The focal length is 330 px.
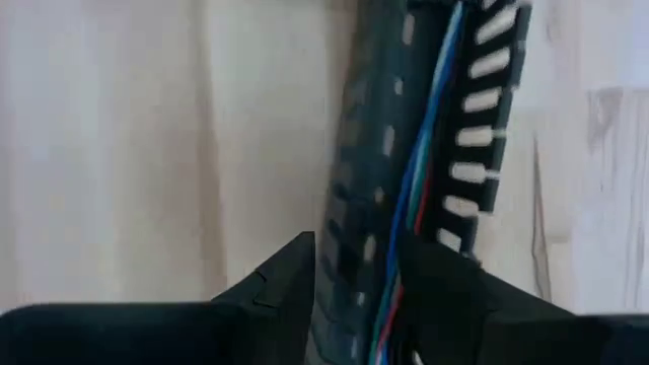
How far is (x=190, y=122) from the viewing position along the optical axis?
0.136 m

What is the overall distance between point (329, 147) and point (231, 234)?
0.057m

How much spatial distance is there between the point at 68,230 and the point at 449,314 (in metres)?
0.146

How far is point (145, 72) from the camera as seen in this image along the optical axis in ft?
0.429

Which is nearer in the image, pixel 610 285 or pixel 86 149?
pixel 86 149

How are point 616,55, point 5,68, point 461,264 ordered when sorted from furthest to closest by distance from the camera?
point 616,55
point 5,68
point 461,264

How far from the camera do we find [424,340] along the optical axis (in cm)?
8.5

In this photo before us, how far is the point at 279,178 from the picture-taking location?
0.144 metres

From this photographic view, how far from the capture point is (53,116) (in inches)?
5.00

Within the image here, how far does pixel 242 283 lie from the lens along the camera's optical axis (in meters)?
0.067

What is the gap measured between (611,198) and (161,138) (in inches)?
8.93

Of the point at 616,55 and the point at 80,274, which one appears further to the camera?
the point at 616,55

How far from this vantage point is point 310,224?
149 mm

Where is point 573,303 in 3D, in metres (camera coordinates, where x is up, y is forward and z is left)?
(-0.065, 0.178, -0.135)

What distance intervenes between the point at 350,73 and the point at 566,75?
0.365 feet

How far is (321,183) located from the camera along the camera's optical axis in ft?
0.484

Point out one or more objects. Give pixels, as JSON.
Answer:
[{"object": "cables", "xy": [426, 152]}]

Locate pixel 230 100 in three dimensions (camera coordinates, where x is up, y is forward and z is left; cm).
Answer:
(3.5, 13.8, 4.0)
